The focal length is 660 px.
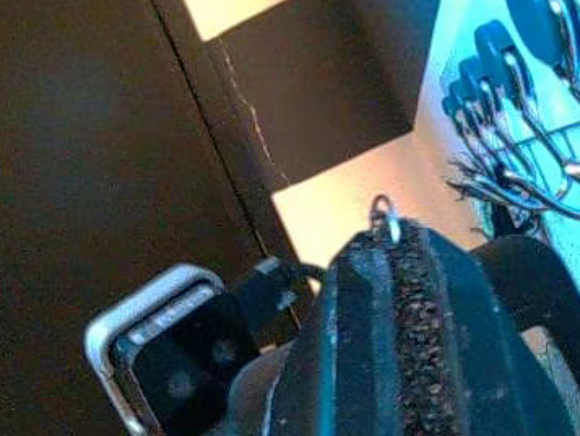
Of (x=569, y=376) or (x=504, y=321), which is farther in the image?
(x=569, y=376)

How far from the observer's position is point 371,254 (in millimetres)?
93

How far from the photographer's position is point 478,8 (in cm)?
20.5

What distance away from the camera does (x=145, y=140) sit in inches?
32.56

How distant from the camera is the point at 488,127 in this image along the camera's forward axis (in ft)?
0.818

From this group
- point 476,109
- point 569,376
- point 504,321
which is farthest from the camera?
point 476,109

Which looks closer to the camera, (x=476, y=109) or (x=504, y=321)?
(x=504, y=321)

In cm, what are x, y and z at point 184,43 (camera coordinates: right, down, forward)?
(-13.1, -21.8, 81.2)

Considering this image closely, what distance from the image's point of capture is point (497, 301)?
8.3 cm

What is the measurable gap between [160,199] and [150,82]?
14.6 centimetres

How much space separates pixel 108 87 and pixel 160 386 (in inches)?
26.47

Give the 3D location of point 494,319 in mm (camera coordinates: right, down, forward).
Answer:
(25, 12, 80)

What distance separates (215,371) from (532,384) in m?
0.156

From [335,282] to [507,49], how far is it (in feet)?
0.370

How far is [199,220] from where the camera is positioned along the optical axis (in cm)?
84.1

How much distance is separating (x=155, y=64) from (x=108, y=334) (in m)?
0.655

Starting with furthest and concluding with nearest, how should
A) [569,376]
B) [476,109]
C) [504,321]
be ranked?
[476,109] → [569,376] → [504,321]

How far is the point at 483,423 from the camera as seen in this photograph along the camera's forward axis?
0.069m

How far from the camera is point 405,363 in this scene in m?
0.075

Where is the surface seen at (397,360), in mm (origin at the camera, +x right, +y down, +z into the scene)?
(12, 16, 76)

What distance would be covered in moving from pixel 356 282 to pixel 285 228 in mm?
761

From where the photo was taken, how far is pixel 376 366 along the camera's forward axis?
0.245 ft
